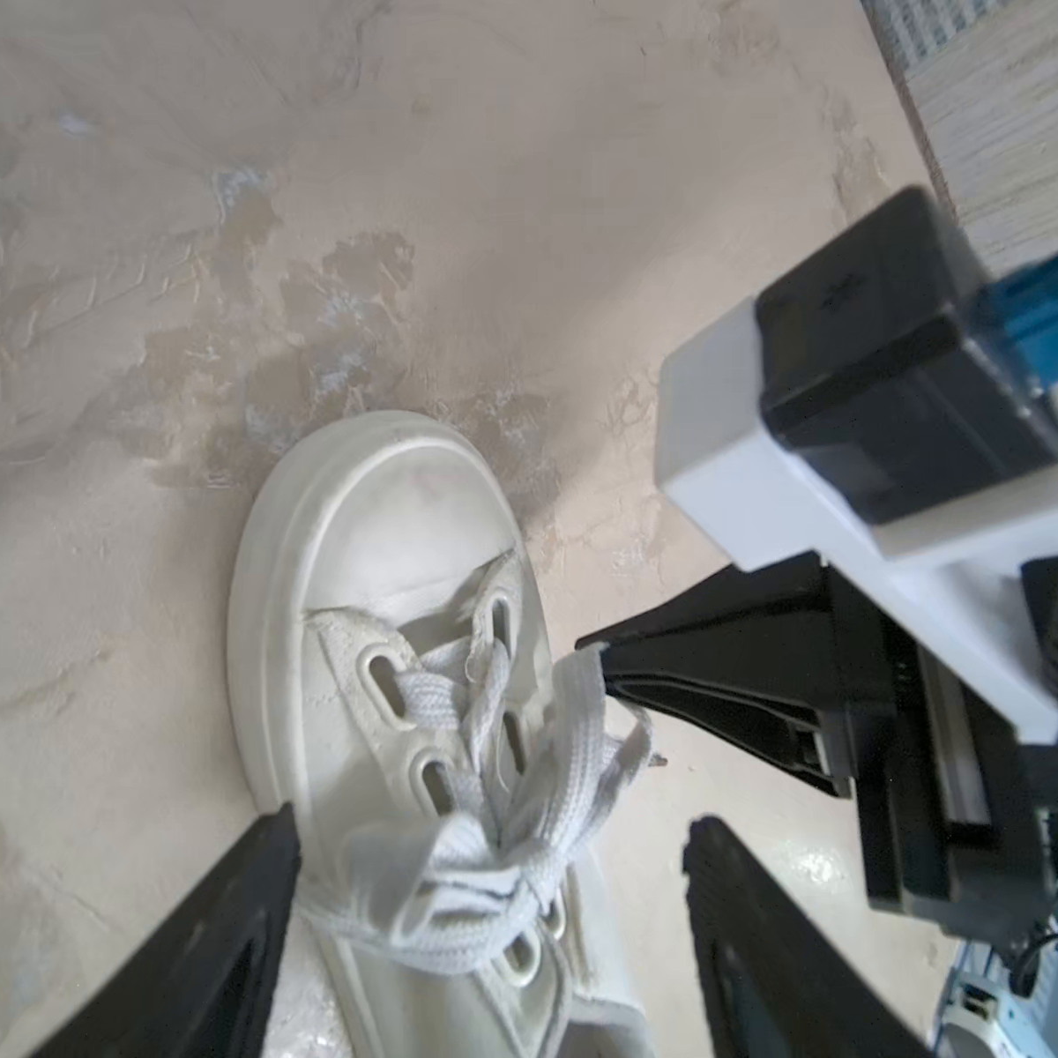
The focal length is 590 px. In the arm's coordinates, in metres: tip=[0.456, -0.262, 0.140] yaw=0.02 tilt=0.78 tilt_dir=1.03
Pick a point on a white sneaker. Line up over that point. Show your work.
White sneaker: pixel (445, 765)
Going straight down, the gripper lands at: (352, 759)
Gap right in the image ≈ 0.022 m
Gap up in the image ≈ -0.001 m
Image right, in the arm's axes = (cos(yaw), sin(yaw)) = (cos(0.02), sin(0.02)) = (1.000, 0.020)
Image up, in the arm's axes = (-sin(yaw), cos(yaw)) = (-0.020, 1.000)
Move = gap right · image right + gap up · image up = 0.022 · (1.000, 0.020) + (-0.001) · (-0.020, 1.000) = (0.022, -0.001) m
Target = tip + move = (0.456, -0.262) + (0.022, -0.001) = (0.478, -0.263) m
Distance to move = √(0.022² + (-0.001)²) = 0.022 m
Already lined up (within 0.02 m)? 0.022 ≥ 0.02, so no
